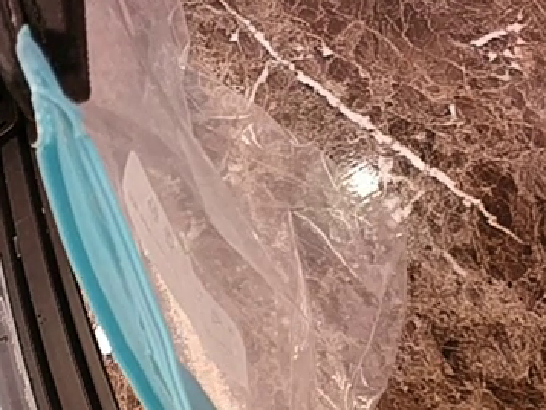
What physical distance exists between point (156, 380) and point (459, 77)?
0.279m

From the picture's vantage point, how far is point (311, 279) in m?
0.280

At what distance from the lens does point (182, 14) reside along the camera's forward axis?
0.391 meters

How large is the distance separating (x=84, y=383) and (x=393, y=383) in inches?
7.22

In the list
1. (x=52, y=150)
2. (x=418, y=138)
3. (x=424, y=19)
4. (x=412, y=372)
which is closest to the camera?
(x=52, y=150)

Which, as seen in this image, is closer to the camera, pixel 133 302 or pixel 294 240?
pixel 133 302

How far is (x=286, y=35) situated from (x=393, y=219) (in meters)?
0.154

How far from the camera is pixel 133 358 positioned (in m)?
0.080

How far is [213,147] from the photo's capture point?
333 mm

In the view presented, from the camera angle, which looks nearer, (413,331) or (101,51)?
(413,331)

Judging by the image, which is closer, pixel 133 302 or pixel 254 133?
pixel 133 302

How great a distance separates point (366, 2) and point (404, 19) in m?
0.032

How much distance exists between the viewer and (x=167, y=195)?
0.327 meters

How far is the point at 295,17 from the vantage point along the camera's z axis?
356 millimetres

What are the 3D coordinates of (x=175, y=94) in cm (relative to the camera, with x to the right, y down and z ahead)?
(-6.9, -7.8, 36.0)

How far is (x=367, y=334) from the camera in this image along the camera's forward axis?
0.262 meters

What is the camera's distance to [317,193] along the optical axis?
301 millimetres

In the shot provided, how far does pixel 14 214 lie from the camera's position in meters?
0.362

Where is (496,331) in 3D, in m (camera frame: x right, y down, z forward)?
(0.113, 0.064, 0.244)

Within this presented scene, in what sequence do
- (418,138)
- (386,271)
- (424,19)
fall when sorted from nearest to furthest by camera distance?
(386,271)
(418,138)
(424,19)

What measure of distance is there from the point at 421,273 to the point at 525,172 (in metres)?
0.082

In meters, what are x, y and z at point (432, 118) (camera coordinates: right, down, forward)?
(0.094, -0.050, 0.298)

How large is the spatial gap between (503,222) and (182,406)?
8.90 inches
